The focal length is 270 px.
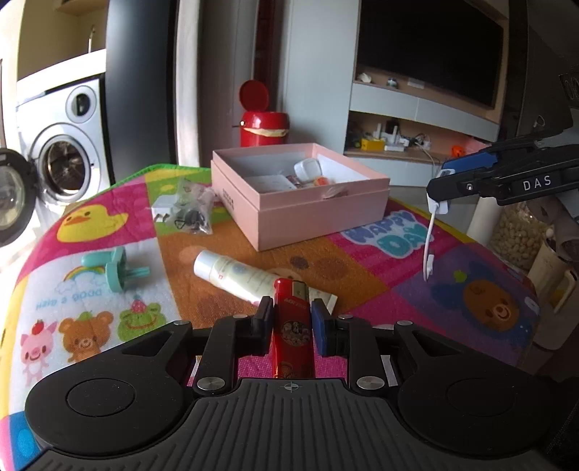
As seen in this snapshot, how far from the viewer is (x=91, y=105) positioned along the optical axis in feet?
2.903

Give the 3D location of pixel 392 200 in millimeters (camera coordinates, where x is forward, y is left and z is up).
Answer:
(459, -184, 68)

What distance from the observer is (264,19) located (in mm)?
1402

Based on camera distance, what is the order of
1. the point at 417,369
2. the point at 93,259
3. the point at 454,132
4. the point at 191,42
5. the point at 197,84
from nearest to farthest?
the point at 417,369, the point at 93,259, the point at 191,42, the point at 197,84, the point at 454,132

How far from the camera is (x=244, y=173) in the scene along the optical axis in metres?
0.450

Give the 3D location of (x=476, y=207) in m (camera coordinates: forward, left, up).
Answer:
(0.529, -0.441, 0.074)

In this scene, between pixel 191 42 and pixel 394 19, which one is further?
pixel 394 19

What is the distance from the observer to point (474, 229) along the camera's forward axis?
536 mm

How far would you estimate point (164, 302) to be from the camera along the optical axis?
22.4 cm

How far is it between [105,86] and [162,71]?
0.286m

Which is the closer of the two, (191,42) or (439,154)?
(191,42)

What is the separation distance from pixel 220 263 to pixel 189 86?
3.613 ft

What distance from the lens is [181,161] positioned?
118.0cm

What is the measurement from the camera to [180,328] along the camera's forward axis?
8.6 cm

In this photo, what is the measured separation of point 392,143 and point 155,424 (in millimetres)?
2422

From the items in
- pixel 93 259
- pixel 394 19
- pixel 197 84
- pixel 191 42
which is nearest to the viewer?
pixel 93 259

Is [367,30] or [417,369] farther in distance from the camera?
[367,30]

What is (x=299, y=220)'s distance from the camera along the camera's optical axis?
30.4cm

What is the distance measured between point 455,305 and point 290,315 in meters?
0.201

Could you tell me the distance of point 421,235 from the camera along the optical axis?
1.157ft

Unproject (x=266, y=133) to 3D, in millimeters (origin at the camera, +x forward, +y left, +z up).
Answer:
(1213, 111, 495)

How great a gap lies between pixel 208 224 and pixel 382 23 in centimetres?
195.6

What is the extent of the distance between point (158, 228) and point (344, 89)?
1.654 meters
